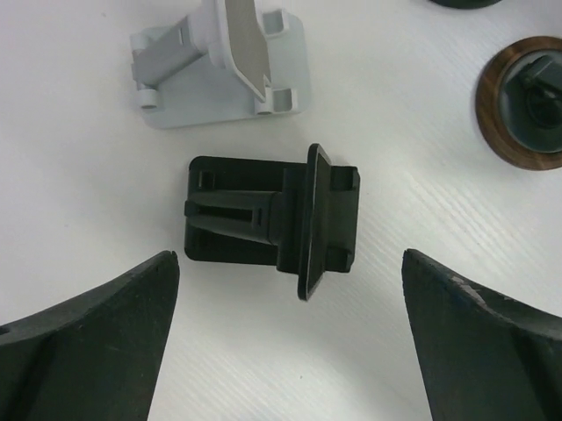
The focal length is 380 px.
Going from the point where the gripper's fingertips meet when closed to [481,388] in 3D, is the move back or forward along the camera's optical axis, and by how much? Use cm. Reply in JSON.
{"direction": "back", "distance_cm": 6.5}

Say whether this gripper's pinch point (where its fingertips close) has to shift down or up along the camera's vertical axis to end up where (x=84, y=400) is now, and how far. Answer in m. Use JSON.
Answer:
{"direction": "down", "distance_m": 0.022}

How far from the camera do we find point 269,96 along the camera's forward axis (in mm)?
238

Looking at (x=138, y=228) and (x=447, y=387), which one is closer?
(x=447, y=387)

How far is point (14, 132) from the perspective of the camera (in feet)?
0.84

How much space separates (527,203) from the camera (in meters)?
0.26

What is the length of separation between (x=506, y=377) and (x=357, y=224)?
189 millimetres

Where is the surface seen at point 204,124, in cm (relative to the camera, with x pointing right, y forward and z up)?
(-5.2, 25.8, 5.8)

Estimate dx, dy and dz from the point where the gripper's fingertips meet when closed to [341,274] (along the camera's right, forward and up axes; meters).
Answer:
(0.038, 0.113, -0.025)

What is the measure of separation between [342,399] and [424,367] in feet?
0.54

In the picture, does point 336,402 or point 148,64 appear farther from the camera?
point 336,402

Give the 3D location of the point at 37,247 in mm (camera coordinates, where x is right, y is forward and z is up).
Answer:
(-163, 258, -25)

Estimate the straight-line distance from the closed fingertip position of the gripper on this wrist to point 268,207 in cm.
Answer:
3.8

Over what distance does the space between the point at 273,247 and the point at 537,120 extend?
0.20m

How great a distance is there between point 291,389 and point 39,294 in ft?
0.60

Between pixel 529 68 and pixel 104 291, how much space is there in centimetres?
28.0

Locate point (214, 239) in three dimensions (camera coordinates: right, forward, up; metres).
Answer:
(-0.044, 0.253, -0.019)

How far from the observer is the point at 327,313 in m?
0.26

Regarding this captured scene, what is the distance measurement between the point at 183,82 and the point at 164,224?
95 millimetres

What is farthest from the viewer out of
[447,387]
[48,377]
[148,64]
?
[148,64]

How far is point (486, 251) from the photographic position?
0.866 ft

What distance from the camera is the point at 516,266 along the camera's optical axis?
0.27 meters

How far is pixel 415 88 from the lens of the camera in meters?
0.26

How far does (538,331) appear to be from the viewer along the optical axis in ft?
0.23

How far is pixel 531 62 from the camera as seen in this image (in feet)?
0.81

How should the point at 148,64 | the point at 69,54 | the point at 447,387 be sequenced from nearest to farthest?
the point at 447,387 → the point at 148,64 → the point at 69,54

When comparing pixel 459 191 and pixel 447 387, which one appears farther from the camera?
pixel 459 191
